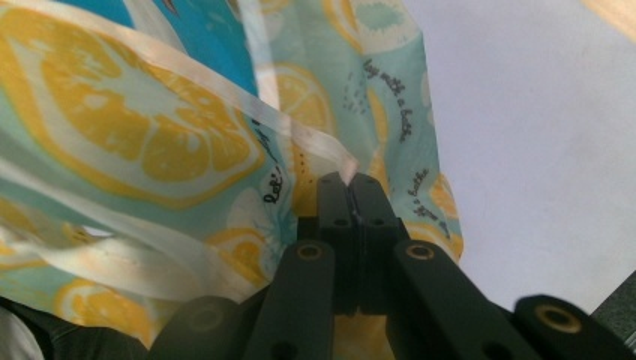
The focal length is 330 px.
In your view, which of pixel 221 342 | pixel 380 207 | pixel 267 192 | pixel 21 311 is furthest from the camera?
pixel 21 311

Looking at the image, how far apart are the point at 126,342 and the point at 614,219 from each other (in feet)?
1.977

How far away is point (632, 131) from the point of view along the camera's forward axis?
10.97 inches

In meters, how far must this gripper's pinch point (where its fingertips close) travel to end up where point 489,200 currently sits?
0.228

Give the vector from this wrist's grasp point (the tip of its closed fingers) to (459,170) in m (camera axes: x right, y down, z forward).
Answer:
(0.120, -0.015, 0.182)

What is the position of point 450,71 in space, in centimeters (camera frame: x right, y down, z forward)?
(12.3, -10.0, 30.0)

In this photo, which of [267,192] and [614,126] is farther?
[614,126]

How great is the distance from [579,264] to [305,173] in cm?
28.4

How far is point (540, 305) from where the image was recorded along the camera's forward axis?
5.6 cm

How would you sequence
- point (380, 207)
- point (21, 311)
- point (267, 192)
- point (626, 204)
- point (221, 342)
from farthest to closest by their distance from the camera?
1. point (21, 311)
2. point (626, 204)
3. point (267, 192)
4. point (380, 207)
5. point (221, 342)

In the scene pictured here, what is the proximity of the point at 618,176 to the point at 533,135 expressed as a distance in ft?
0.251

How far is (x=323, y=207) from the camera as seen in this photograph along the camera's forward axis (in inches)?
3.54

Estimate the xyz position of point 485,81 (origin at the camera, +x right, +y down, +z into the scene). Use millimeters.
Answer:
(153, -89, 296)

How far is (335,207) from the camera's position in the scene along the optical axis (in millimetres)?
90

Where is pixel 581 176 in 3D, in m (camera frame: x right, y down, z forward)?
(0.229, -0.003, 0.281)

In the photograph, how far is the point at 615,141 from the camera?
280 mm

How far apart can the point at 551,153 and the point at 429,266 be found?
0.288 metres

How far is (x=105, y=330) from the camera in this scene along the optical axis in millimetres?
476

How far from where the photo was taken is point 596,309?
272mm

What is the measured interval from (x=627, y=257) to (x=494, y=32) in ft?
0.737

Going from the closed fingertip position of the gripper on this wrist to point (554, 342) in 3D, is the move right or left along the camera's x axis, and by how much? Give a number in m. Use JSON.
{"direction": "right", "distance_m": 0.027}

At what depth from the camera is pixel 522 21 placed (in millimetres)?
295

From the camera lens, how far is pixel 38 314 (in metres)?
0.438

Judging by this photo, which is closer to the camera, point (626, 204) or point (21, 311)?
point (626, 204)

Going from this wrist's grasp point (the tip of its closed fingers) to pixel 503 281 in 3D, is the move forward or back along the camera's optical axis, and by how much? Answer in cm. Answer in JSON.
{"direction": "forward", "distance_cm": 16.9}

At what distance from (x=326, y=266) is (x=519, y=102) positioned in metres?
0.300

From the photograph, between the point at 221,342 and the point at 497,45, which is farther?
the point at 497,45
